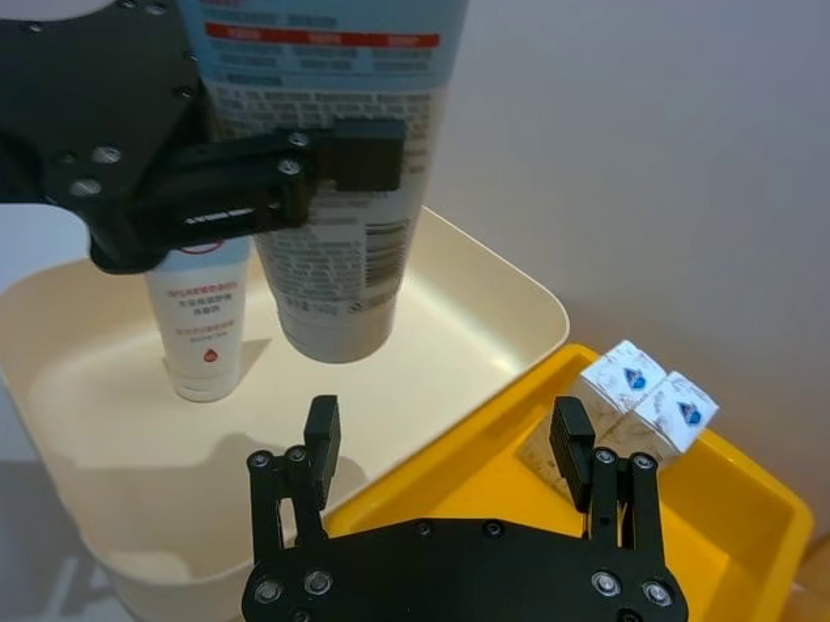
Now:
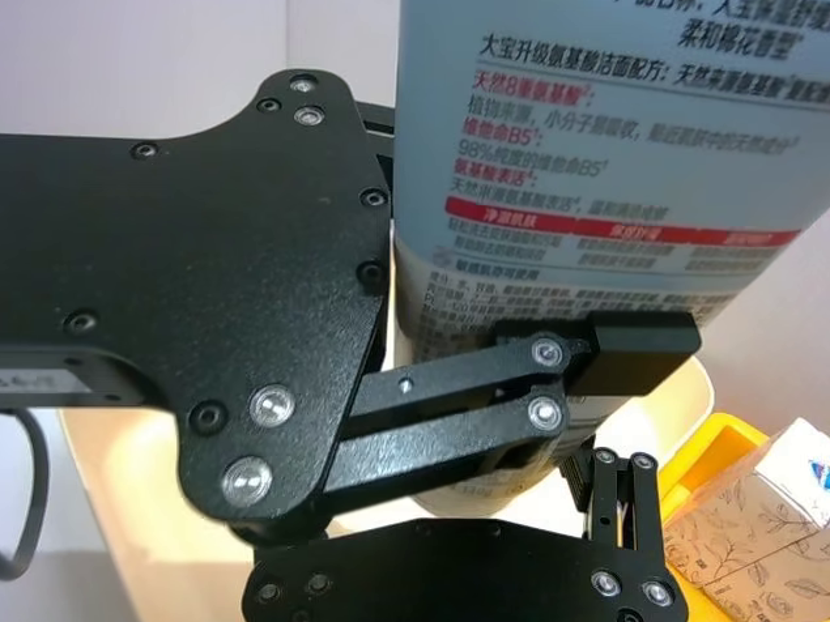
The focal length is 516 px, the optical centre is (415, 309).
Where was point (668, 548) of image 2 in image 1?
[528, 454]
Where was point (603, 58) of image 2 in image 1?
out of view
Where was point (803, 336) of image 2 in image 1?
[635, 277]
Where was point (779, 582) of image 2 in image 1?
hidden
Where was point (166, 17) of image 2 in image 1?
out of view
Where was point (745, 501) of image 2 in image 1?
hidden
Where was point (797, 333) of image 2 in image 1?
[631, 275]
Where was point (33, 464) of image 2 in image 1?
out of view
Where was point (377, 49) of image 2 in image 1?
hidden
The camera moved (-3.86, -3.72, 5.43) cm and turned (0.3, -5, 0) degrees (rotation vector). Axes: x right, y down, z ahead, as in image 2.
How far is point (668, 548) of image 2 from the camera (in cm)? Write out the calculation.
Match in image 1: (528, 454)
Lens distortion: small
Corrected for the turn = (528, 454) rotated by (-0.3, 5, 0) degrees = (576, 460)
Disparity in x = 576 - 668 = -92 px
Pixels from centre = 576 - 415 = 161 px
Depth = (focal length * move right - pixels from centre * move ahead) / disparity = (516 * (-3.86) - 161 * 5.43) / (-92) = (-1991.76 - 874.23) / (-92) = -2865.99 / (-92) = 31.2 cm
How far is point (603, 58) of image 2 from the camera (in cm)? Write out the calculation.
Match in image 1: out of view, so can't triangulate
Depth by eye ≈ 5.3 cm
